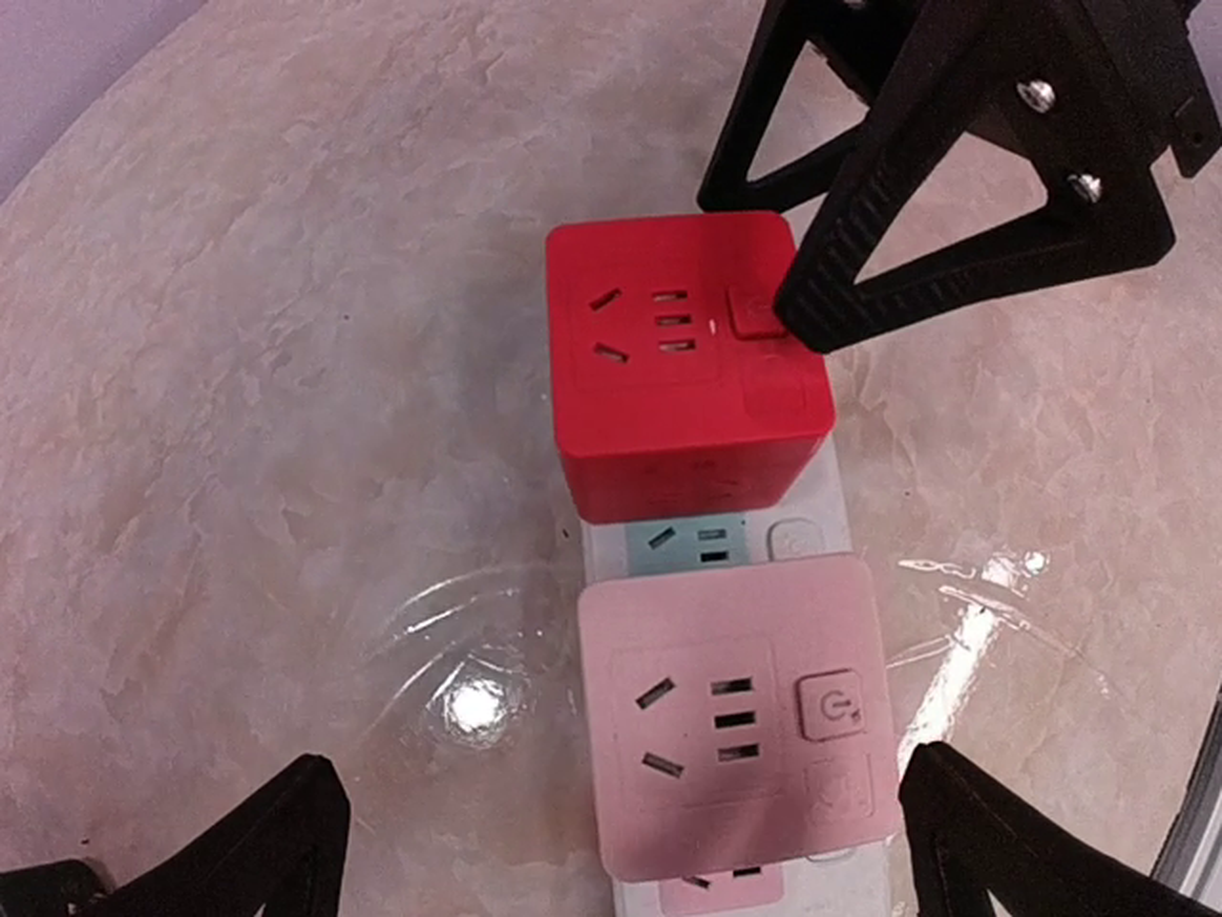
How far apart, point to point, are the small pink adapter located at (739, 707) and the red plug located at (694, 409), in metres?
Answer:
Around 0.059 metres, point to point.
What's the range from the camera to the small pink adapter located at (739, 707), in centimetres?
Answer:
It's 11.8 centimetres away.
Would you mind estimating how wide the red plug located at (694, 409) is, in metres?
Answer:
That'd be about 0.057 metres.
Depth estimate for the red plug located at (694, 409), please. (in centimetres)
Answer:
The camera is 13.6 centimetres from the red plug located at (694, 409).
